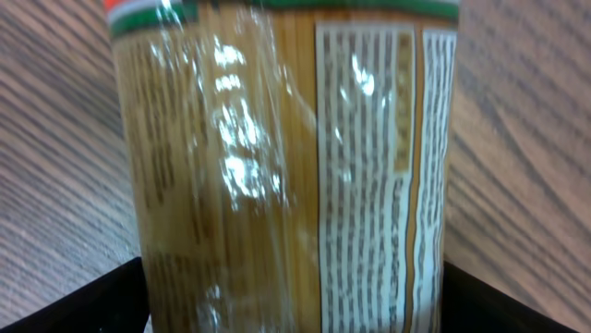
**Question:** Tell me whether the packet is above or below the gripper axis in the wrist view, and how far. In centimeters, please. A rough figure will do. Use a full sentence.
**Answer:** To bring the jaws onto the packet vertically in the wrist view, the gripper should travel 6 cm up.

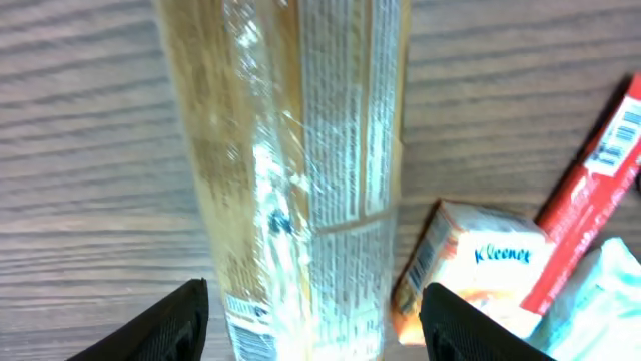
**Question:** Tell me whether the barcode at (256, 345) is above or below the gripper axis in the wrist view, and how far. In centimeters, please. A rough figure will do. Use a full sentence.
**Answer:** To bring the jaws onto the barcode at (256, 345) vertically in the wrist view, the gripper should travel 6 cm down.

